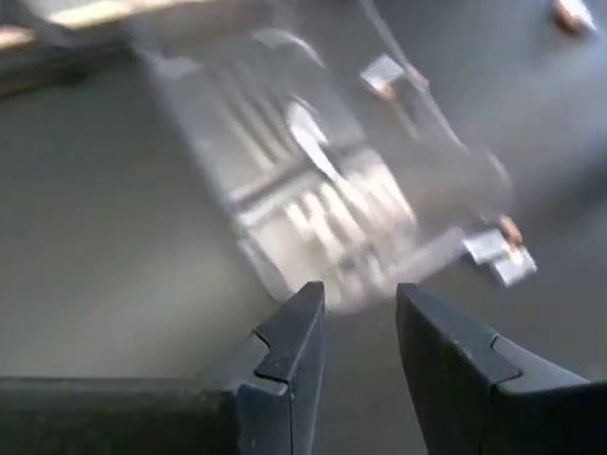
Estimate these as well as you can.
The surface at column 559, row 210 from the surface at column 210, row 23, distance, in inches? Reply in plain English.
Straight-line distance, the surface at column 559, row 210 to the surface at column 210, row 23: 15.4in.
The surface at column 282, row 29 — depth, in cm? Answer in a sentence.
From the lens, the surface at column 282, row 29 is about 39.9cm away.
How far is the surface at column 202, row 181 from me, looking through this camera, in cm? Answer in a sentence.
Looking through the camera, the surface at column 202, row 181 is about 33.9cm away.
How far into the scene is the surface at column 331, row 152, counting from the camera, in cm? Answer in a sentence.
From the viewpoint of this photo, the surface at column 331, row 152 is 37.3cm away.
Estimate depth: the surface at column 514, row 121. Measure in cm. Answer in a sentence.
Measured from the camera, the surface at column 514, row 121 is 43.4cm away.
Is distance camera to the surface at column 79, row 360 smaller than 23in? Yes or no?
Yes
